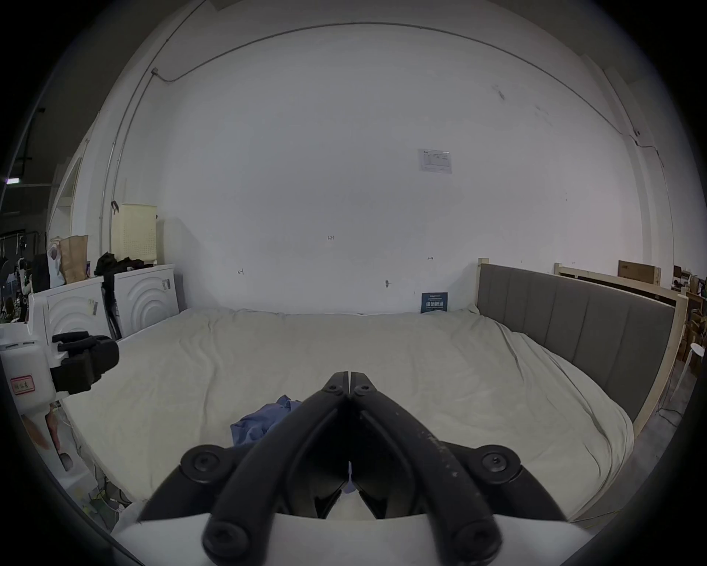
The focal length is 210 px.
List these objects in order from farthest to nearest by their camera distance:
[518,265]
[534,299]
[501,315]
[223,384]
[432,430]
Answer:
1. [518,265]
2. [501,315]
3. [534,299]
4. [223,384]
5. [432,430]

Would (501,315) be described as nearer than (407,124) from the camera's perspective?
Yes

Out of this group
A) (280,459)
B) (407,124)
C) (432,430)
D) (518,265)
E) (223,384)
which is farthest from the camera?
(518,265)

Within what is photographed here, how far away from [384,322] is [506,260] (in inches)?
38.13

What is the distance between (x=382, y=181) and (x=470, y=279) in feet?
2.756

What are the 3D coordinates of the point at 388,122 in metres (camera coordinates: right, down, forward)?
(0.226, -1.050, 1.090)

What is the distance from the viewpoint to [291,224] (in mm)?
1236

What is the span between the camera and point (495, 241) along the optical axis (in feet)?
3.869

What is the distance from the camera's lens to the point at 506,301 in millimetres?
821

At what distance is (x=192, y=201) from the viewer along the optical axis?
4.059ft

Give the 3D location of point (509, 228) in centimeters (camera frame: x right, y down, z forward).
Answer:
(107.5, -38.0, 115.6)

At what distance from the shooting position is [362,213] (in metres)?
1.205

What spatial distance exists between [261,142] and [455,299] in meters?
1.698

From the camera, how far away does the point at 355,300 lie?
128.5 cm

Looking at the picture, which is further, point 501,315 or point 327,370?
point 501,315

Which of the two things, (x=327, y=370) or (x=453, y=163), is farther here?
(x=453, y=163)

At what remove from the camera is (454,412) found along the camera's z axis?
40.2 centimetres

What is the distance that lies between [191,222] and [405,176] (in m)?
1.597

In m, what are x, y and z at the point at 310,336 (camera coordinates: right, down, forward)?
(-0.188, 0.231, 0.890)

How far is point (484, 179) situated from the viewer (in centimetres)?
111.6

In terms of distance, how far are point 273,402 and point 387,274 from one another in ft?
3.170

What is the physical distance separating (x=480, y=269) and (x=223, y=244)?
1700 millimetres

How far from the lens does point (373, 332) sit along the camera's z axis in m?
0.936
